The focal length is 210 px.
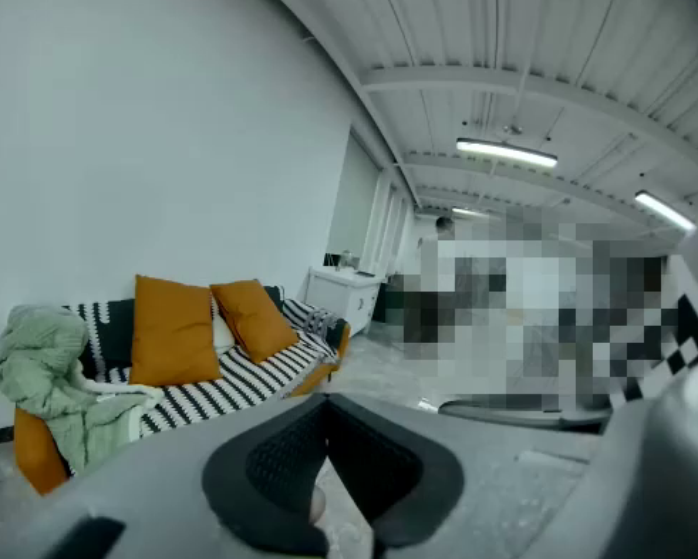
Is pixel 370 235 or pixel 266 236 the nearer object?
pixel 266 236

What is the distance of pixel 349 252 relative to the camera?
2.486 meters

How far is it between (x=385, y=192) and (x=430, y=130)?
1291mm

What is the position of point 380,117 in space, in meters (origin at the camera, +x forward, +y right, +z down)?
(2.299, 0.416, -1.978)

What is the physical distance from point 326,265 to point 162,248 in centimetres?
180.2

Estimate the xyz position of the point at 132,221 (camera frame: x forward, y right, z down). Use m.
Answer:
(0.685, -0.970, -0.284)

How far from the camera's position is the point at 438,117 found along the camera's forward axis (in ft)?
7.502

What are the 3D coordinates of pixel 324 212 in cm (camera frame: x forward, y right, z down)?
(210.1, -23.5, -67.4)

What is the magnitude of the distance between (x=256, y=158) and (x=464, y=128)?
2.662 metres

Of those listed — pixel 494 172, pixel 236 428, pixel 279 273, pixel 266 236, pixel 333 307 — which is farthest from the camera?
pixel 494 172

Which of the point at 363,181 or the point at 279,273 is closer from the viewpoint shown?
the point at 279,273

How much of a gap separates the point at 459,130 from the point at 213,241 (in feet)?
10.356

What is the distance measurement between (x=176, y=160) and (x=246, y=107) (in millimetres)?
568

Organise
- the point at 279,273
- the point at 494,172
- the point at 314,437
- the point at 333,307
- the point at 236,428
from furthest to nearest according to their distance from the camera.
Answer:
1. the point at 494,172
2. the point at 333,307
3. the point at 279,273
4. the point at 314,437
5. the point at 236,428

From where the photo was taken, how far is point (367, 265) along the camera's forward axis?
3797mm

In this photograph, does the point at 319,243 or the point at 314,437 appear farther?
the point at 319,243

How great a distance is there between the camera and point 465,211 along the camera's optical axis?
190.85 inches

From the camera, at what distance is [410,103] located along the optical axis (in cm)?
215.4

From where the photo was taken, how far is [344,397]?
0.097 meters

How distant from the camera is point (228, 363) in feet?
3.115

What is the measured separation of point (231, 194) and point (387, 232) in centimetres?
347.0

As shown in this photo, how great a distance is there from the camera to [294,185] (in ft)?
5.329

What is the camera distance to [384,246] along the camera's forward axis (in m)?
4.257
